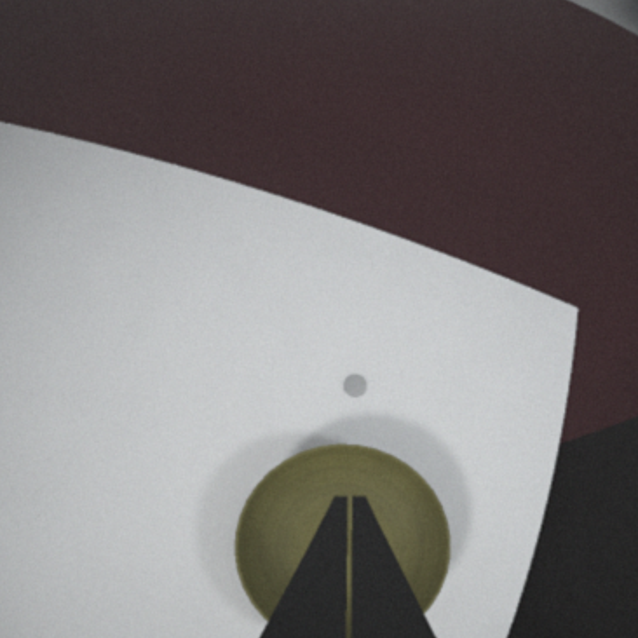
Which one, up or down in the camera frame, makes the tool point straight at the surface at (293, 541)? I'd say down.
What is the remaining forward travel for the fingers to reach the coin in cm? 29.2 centimeters or so.
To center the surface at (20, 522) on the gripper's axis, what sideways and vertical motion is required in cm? Roughly 34.1 centimeters left and 23.9 centimeters down.
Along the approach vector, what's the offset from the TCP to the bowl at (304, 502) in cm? About 20.0 centimeters, forward only.
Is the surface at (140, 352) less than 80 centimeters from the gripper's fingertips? yes
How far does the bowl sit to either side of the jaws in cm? About 4.4 centimeters left.
